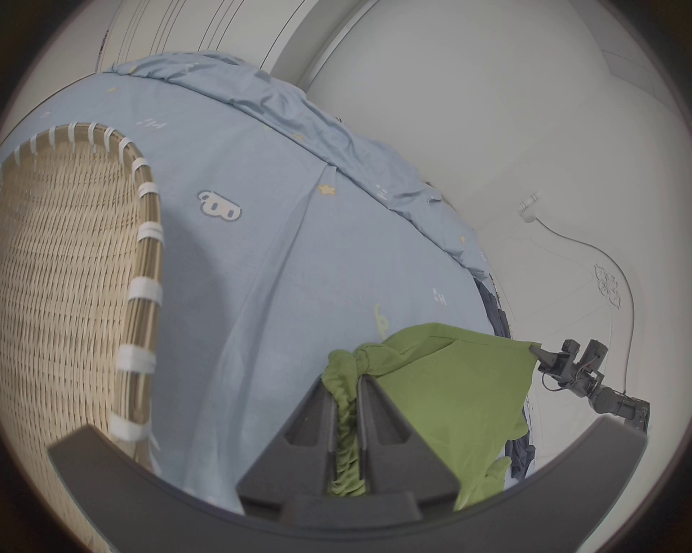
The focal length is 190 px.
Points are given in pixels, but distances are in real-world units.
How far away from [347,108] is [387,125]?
29.8 cm

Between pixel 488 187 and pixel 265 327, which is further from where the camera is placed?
pixel 488 187

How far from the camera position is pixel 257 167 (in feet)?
0.754

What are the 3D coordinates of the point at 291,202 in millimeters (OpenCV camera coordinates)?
(-72, -99, 233)

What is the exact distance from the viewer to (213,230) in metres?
0.150

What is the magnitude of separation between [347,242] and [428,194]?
460 millimetres

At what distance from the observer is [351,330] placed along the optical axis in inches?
7.48

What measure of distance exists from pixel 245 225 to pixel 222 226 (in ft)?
0.081

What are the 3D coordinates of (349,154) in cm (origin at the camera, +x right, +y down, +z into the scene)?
(0.9, -29.0, 39.5)

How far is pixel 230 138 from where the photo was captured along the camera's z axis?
0.748 feet

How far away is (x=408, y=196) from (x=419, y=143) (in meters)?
1.079

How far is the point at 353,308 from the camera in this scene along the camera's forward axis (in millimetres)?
207

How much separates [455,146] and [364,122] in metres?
0.698

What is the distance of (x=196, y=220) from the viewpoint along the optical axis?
143mm

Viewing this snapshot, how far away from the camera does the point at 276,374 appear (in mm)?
126

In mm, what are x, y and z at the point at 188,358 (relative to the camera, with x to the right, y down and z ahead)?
(-104, 54, 94)

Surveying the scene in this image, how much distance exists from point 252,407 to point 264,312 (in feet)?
0.239

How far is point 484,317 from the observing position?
504 mm

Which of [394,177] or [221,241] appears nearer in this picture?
[221,241]

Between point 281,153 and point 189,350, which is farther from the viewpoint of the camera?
point 281,153

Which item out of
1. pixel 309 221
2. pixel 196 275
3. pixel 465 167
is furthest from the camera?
pixel 465 167

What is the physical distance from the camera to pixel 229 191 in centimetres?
18.2

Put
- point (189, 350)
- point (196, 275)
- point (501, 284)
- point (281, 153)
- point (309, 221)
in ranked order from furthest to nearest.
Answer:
point (501, 284) → point (281, 153) → point (309, 221) → point (196, 275) → point (189, 350)
